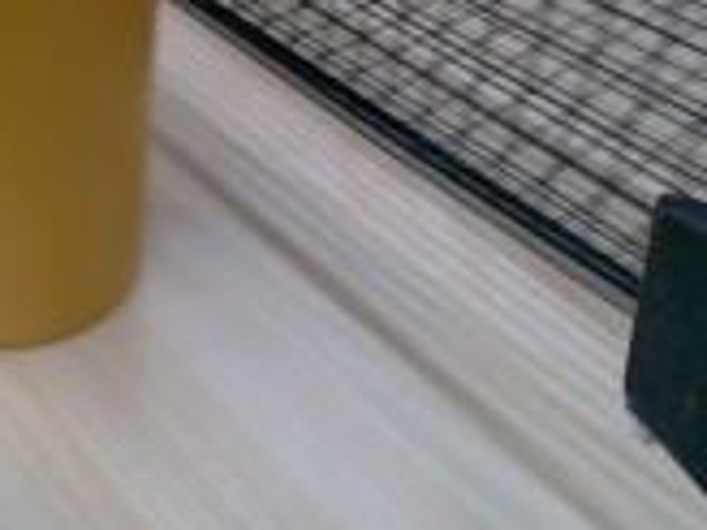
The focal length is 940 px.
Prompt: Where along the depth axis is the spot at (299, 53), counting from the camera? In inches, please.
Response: approximately 11.8 inches

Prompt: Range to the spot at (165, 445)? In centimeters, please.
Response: approximately 20.0 centimeters

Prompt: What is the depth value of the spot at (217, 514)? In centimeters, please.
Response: approximately 19.0 centimeters

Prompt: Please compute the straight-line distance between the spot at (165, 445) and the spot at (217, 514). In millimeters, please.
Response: approximately 19 millimeters

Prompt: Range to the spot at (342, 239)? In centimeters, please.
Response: approximately 24.8 centimeters

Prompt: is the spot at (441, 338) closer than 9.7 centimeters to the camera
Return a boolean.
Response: false

